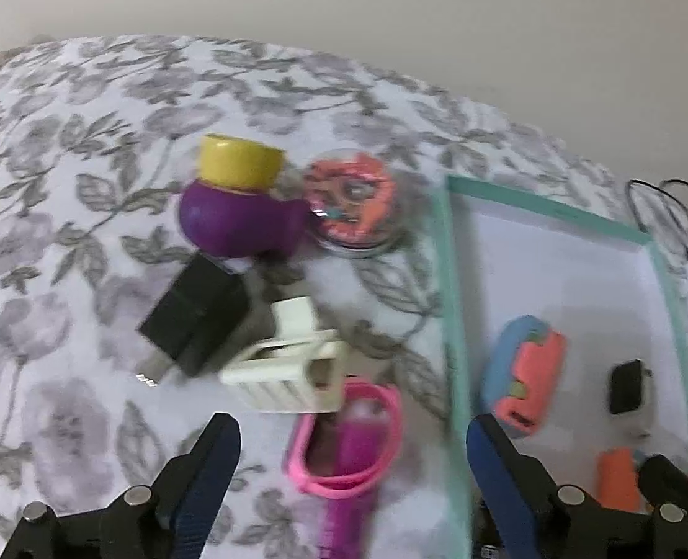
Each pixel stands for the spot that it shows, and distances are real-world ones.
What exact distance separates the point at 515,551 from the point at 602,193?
15.14 inches

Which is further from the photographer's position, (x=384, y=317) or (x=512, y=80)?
(x=512, y=80)

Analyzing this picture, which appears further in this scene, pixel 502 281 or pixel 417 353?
pixel 502 281

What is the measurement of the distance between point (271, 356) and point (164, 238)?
0.114 metres

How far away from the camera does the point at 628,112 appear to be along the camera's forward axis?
0.326 meters

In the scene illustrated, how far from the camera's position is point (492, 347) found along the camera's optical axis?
0.216m

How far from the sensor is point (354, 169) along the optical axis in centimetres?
23.4

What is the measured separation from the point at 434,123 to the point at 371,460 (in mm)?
282

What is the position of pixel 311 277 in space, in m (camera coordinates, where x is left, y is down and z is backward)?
(0.019, -0.002, -0.222)

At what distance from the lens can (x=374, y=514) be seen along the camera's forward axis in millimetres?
163

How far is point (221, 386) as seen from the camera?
0.599 ft

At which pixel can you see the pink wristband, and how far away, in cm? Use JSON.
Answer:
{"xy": [347, 447], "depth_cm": 17.1}

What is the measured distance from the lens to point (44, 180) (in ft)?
0.746

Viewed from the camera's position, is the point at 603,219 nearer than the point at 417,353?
No

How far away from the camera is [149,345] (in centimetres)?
18.6

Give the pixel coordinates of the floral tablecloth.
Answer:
[12,278]

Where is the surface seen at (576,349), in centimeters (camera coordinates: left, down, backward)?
(-16.0, 4.5, -22.6)

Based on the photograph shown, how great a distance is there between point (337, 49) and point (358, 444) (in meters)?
0.385

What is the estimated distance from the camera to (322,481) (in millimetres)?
148
